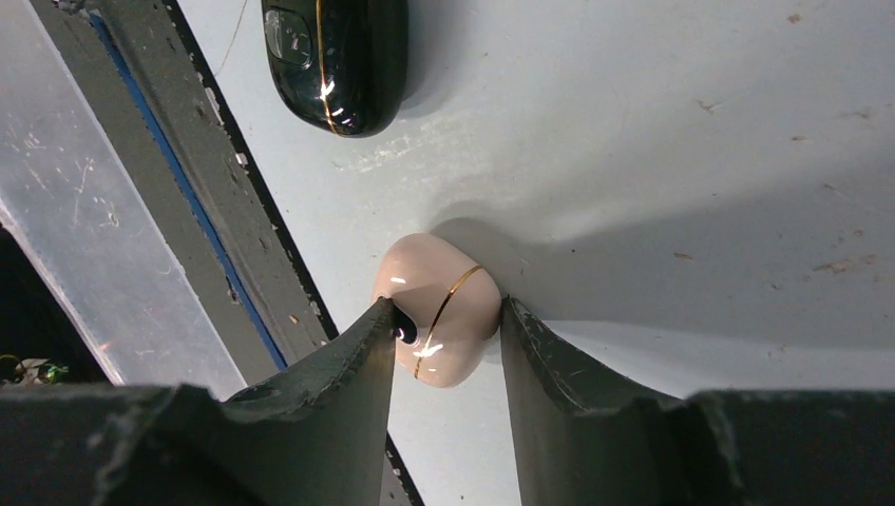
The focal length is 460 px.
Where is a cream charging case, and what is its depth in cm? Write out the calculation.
Pixel: (427, 279)
Edge pixels: (376, 280), (489, 341)
Span in the image = √((489 − 376)² + (341 − 280)²) = 128 px
Real span ≈ 4.2 cm
Depth = focal length × real span ÷ span in the image = 460 × 4.2 ÷ 128 = 15.1 cm
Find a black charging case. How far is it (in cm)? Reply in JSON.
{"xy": [336, 59], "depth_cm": 11.7}
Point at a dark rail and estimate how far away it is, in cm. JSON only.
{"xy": [227, 220], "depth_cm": 22.9}
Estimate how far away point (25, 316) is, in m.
0.726
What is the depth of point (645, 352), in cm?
12.9
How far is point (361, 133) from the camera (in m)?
0.132
